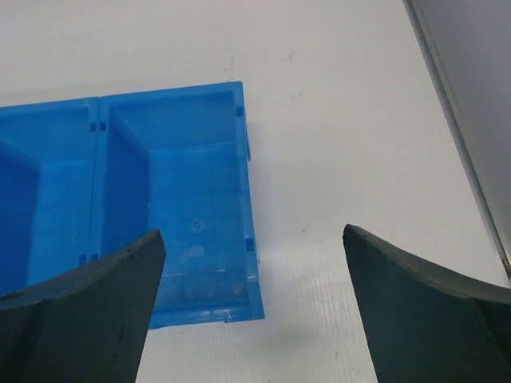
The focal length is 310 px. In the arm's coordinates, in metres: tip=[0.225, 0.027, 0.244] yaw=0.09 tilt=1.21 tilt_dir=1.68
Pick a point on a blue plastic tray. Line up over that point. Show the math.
Blue plastic tray: at (98, 171)
Spot straight below the gripper: (263, 273)
Error right in the image ~ -0.158 m
Error up in the image ~ 0.087 m
Image right, in the arm's axes = (cos(yaw), sin(yaw)) = (cos(0.09), sin(0.09)) = (0.996, 0.090)
Image up, in the arm's axes = (-sin(yaw), cos(yaw)) = (-0.090, 0.996)
Move = error right * image right + error up * image up = -0.158 * (0.996, 0.090) + 0.087 * (-0.090, 0.996) = (-0.165, 0.072) m
Target = tip + move = (0.225, 0.027) + (-0.165, 0.072) = (0.060, 0.099) m
Length of the move = sqrt((-0.165)**2 + 0.072**2) = 0.180 m
Lined up before moving (within 0.02 m)? 0.180 >= 0.02, so no
